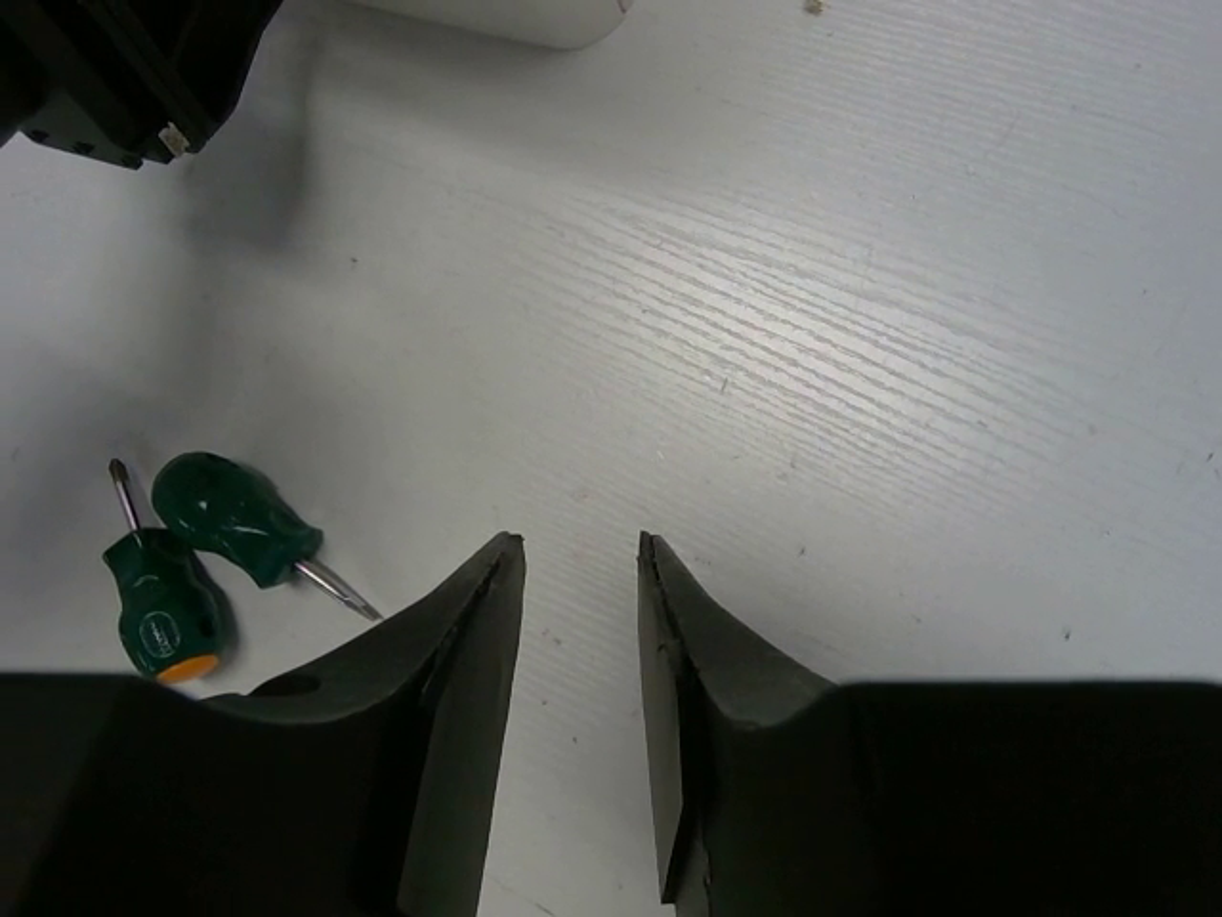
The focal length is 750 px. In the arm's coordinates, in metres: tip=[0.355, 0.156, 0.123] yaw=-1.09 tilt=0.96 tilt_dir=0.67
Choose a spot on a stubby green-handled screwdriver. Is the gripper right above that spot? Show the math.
Stubby green-handled screwdriver: pixel (218, 505)
Spot straight below the gripper: (677, 533)
Gap right in the image ≈ -0.164 m
Gap up in the image ≈ 0.007 m
Image right, in the arm's axes = (cos(yaw), sin(yaw)) = (cos(-1.09), sin(-1.09)) = (0.462, -0.887)
Image up, in the arm's axes = (-sin(yaw), cos(yaw)) = (0.887, 0.462)
Move = gap right × image right + gap up × image up = -0.164 × (0.462, -0.887) + 0.007 × (0.887, 0.462) = (-0.070, 0.149) m
Target = tip + move = (0.355, 0.156) + (-0.070, 0.149) = (0.285, 0.305) m
Distance to move = √((-0.070)² + 0.149²) = 0.165 m
Lined up (within 0.02 m)? 0.165 ≥ 0.02, so no
